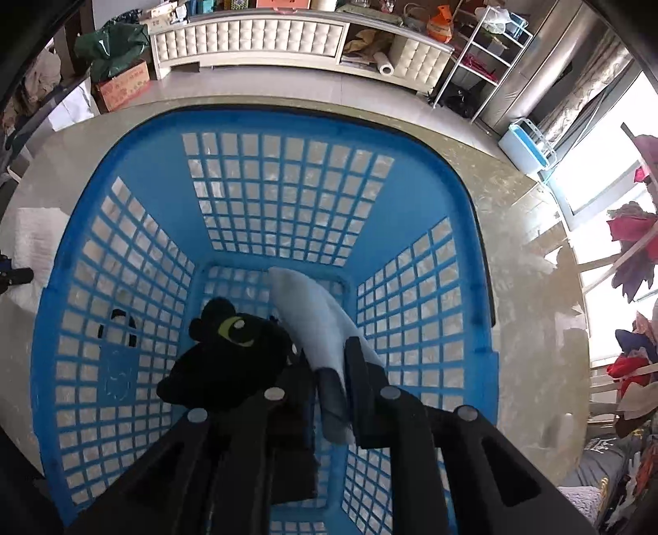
Which is nearer in depth, the spot at (390, 229) or the spot at (335, 261)?
the spot at (390, 229)

Which is nearer in depth, the spot at (271, 337) or the spot at (262, 71)?
the spot at (271, 337)

Which is nearer in depth, the spot at (412, 438) or the spot at (337, 69)?
the spot at (412, 438)

